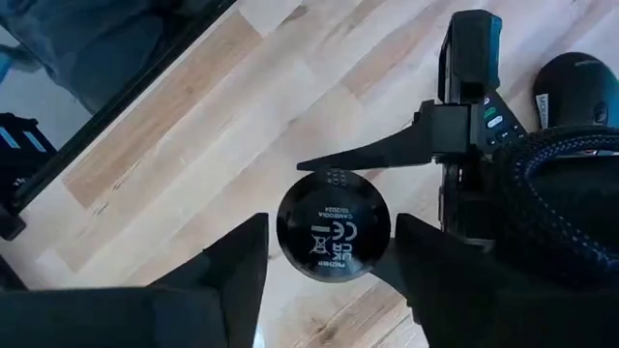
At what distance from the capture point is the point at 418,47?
32.0 centimetres

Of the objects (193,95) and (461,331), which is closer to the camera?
(461,331)

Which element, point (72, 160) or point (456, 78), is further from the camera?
point (72, 160)

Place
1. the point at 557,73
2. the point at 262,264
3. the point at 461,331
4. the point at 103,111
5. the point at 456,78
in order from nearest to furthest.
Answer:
1. the point at 461,331
2. the point at 262,264
3. the point at 456,78
4. the point at 557,73
5. the point at 103,111

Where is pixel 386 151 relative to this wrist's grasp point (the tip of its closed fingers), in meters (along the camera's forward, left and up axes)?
(0.055, -0.029, 0.030)

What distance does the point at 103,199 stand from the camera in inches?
12.95

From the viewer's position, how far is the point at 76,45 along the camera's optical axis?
1.181 ft

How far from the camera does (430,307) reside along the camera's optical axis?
8.1cm

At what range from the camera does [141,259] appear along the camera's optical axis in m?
0.321

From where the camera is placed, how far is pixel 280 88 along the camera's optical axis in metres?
0.330

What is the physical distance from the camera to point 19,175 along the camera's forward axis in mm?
342

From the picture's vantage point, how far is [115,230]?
1.067 ft

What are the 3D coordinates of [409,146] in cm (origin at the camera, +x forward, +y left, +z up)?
(15.8, -5.0, 1.4)

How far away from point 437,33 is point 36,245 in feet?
1.550

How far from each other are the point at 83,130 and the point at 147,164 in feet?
0.274

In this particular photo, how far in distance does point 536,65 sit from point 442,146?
0.245 metres

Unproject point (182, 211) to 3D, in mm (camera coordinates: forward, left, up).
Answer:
(325, 133, -39)

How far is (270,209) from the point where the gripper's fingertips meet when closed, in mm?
220

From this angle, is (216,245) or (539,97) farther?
(539,97)

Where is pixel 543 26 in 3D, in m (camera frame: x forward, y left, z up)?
(0.310, -0.233, 0.147)

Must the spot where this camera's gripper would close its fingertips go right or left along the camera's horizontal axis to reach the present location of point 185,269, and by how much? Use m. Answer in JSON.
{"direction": "left", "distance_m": 0.037}

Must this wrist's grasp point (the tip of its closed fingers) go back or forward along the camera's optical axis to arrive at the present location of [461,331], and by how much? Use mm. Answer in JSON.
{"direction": "back", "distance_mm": 41}

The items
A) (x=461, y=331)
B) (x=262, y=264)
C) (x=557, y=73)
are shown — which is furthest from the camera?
(x=557, y=73)

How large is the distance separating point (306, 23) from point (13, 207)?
1.205ft

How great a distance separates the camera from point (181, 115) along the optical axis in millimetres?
333

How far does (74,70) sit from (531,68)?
0.496 metres

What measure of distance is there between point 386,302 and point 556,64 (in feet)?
0.920
